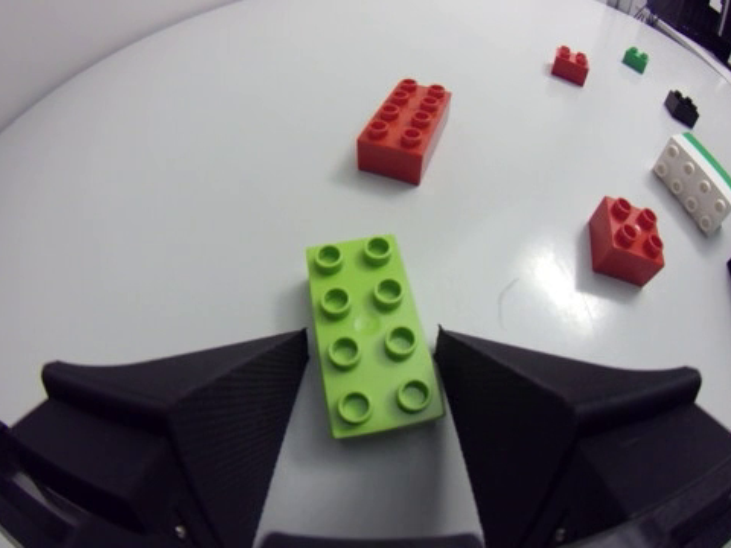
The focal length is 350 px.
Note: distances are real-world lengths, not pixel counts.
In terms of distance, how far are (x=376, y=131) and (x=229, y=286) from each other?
0.299ft

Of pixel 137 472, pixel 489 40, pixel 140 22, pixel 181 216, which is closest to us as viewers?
pixel 137 472

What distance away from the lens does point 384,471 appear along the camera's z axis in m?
0.10

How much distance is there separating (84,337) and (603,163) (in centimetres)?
29.5

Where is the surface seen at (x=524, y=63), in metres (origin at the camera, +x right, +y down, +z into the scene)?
(0.140, -0.181, 0.237)

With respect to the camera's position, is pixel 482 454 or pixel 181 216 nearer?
pixel 482 454

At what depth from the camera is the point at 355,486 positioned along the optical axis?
3.67 inches

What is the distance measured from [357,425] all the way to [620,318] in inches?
4.59

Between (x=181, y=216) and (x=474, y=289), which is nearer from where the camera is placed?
(x=474, y=289)

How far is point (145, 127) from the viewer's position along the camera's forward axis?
198 mm

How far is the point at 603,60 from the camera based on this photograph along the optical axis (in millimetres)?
268

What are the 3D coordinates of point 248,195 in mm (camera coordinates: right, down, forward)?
(-56, -37, 156)

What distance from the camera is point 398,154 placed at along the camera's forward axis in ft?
0.47

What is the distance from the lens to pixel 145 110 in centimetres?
21.1

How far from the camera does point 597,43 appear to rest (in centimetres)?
30.1

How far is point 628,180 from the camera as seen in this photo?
0.527 feet

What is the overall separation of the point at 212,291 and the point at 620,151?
25.4cm

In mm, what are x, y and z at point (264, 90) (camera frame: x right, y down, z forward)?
(-71, -126, 209)

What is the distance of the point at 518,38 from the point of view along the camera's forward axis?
0.890 feet

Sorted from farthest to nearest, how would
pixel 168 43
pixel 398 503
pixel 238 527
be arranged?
pixel 168 43, pixel 398 503, pixel 238 527

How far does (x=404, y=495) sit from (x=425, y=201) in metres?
0.12

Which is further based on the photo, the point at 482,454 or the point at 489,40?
the point at 489,40

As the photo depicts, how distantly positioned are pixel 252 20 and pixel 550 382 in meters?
0.44
